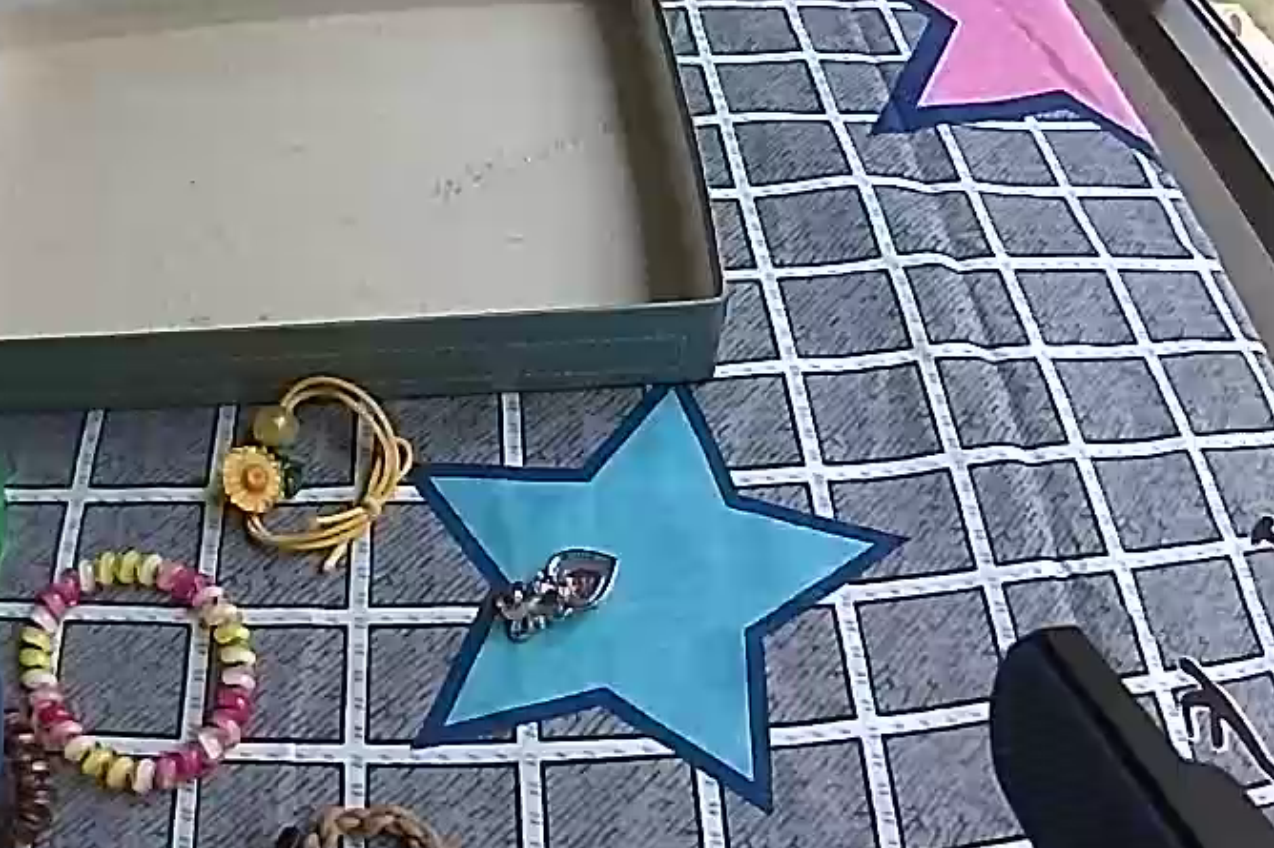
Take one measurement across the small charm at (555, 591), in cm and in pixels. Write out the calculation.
Real span ≈ 3.5 cm
Edges: (502, 625), (610, 557)
Apparent span = √((610 - 502)² + (625 - 557)²) = 128 px
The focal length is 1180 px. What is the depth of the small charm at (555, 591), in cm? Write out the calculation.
Depth = focal length × real span / apparent span = 1180 × 3.5 / 128 = 32.3 cm
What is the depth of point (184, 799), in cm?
26.8
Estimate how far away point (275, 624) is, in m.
0.302
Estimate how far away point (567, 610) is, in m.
0.297
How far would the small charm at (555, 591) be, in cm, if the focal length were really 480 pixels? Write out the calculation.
Depth = focal length × real span / apparent span = 480 × 3.5 / 128 = 13.1 cm
